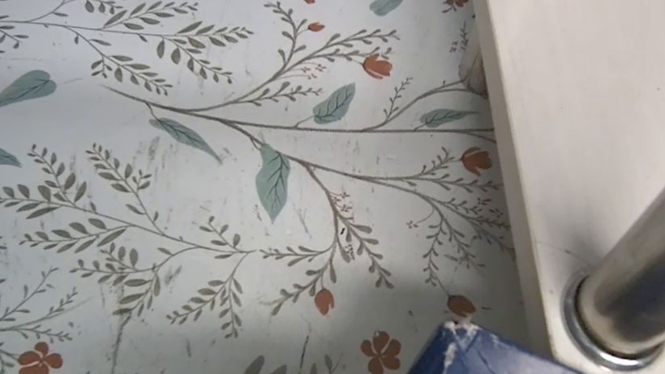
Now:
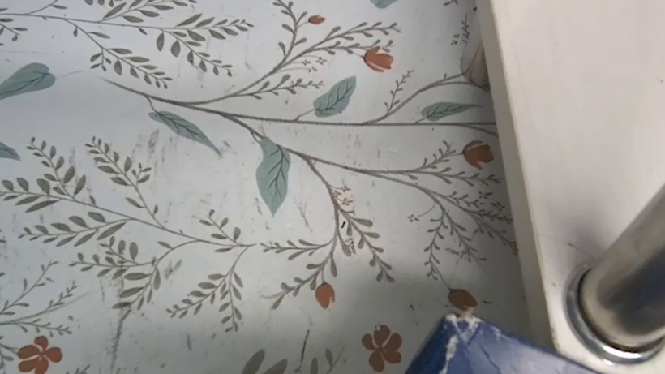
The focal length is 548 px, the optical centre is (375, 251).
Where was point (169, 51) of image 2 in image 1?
[169, 58]
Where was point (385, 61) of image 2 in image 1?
[384, 68]
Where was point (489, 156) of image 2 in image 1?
[488, 162]
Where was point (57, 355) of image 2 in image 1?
[57, 362]
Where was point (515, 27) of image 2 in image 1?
[513, 35]
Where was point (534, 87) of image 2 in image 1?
[532, 95]
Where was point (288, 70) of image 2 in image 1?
[287, 78]
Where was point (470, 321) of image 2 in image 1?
[469, 328]
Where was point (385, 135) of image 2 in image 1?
[384, 141]
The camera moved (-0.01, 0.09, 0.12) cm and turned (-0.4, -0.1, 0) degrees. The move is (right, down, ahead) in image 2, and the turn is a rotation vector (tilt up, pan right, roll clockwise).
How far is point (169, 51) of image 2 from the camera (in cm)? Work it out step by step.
Same point in image 1: (169, 58)
Lens distortion: small, but non-square pixels can throw off triangulation
Depth: about 28.0 cm
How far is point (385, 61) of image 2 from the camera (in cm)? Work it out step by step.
Same point in image 1: (384, 68)
Lens distortion: small, but non-square pixels can throw off triangulation
Depth: about 29.0 cm
